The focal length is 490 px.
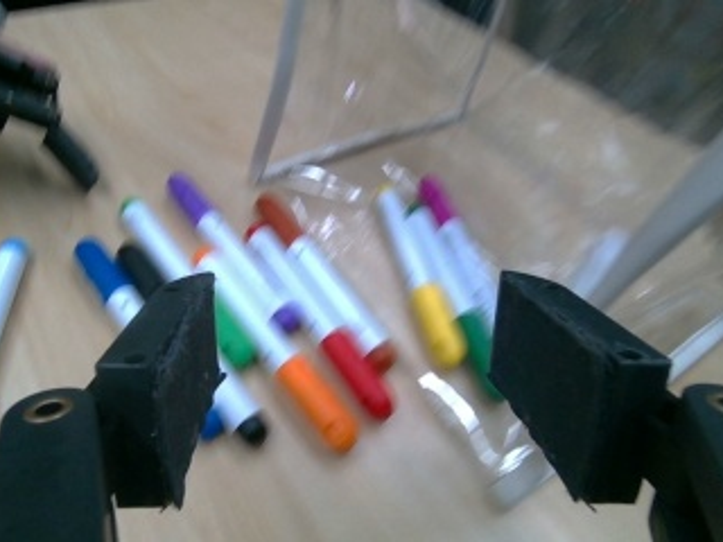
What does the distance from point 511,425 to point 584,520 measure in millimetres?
47

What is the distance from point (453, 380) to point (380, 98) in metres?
0.27

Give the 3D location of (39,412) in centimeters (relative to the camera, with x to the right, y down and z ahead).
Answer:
(-4.4, 1.9, 6.2)

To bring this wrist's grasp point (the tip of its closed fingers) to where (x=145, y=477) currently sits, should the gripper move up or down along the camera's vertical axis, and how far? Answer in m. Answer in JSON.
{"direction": "down", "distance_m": 0.023}

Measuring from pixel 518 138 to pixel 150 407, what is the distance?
408mm

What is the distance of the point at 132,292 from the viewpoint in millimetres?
241

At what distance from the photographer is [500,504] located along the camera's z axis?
218mm

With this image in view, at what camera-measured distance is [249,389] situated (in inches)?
9.14

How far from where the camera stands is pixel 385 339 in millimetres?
249

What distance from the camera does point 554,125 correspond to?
443mm

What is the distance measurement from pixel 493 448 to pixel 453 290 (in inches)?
3.28

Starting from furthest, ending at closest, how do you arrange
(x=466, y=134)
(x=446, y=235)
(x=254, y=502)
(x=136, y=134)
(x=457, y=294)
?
1. (x=466, y=134)
2. (x=136, y=134)
3. (x=446, y=235)
4. (x=457, y=294)
5. (x=254, y=502)

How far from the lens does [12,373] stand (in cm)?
21.5

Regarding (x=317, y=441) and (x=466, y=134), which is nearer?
(x=317, y=441)

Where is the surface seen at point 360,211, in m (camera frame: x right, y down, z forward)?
(-0.002, -0.040, 0.329)

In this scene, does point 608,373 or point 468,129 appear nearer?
point 608,373

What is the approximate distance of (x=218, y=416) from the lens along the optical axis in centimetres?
21.1

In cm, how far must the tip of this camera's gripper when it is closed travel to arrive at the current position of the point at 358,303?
15.0

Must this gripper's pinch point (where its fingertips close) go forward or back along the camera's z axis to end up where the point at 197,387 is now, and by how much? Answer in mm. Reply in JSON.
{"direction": "back", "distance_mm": 30}

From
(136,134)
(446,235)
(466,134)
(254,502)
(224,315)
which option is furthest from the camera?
(466,134)

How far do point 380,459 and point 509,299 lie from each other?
0.485 ft

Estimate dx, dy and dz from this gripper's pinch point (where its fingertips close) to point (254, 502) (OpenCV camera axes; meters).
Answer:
(-0.042, 0.090, 0.087)

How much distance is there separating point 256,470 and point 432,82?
382mm

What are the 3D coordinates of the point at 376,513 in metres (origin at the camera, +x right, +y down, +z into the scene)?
(0.006, 0.102, 0.206)

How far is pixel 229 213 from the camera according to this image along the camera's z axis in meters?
0.31

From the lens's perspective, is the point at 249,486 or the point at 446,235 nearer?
the point at 249,486

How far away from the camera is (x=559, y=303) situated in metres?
0.09
